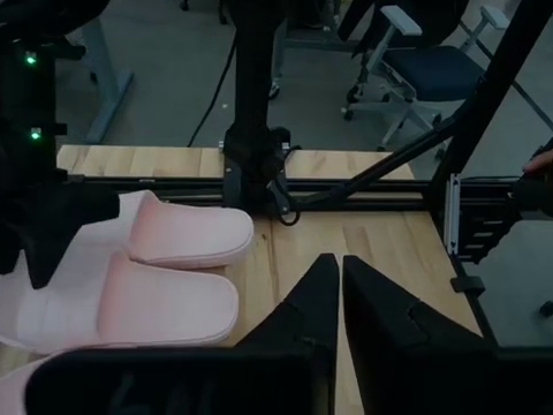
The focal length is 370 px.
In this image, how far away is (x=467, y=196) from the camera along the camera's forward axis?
2.585 ft

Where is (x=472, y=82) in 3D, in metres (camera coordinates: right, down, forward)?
(1.052, -0.669, 1.917)

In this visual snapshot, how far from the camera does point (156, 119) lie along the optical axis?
241.2 centimetres

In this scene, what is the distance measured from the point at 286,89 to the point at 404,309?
9.568 feet

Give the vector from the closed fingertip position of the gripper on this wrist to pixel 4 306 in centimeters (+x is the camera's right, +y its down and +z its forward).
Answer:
(-28.1, 7.5, 27.1)

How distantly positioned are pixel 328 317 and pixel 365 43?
2527 mm

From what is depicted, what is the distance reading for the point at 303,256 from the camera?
67.2cm

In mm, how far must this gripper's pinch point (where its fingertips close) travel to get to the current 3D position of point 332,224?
630

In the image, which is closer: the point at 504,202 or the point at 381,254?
the point at 381,254

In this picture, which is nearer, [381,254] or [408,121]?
[381,254]

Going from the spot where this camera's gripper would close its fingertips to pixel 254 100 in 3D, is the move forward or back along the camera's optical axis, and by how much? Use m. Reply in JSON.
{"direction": "forward", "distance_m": 0.454}

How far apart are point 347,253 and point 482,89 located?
35.3 centimetres

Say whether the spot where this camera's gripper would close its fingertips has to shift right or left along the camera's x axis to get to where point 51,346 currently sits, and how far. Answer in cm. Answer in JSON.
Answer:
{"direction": "left", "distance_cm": 23.5}

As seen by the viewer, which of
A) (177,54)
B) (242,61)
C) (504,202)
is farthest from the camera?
(177,54)

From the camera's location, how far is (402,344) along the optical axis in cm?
5.9

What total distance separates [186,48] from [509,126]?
8.679 feet

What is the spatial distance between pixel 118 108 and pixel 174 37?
3.676 ft

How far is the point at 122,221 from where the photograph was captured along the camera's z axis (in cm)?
48.0

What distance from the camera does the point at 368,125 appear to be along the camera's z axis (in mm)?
2604

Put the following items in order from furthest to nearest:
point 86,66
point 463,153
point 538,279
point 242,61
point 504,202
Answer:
1. point 86,66
2. point 538,279
3. point 504,202
4. point 463,153
5. point 242,61

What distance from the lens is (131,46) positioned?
3.03 metres

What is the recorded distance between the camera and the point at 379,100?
9.071 feet

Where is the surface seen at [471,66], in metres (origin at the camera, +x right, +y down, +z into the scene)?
(1.112, -0.803, 2.038)

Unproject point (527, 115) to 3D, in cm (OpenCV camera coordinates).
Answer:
(205.9, -75.3, 290.0)

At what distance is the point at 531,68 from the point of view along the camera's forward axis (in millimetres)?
3564

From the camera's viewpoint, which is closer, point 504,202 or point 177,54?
point 504,202

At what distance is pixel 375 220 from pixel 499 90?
1.045 ft
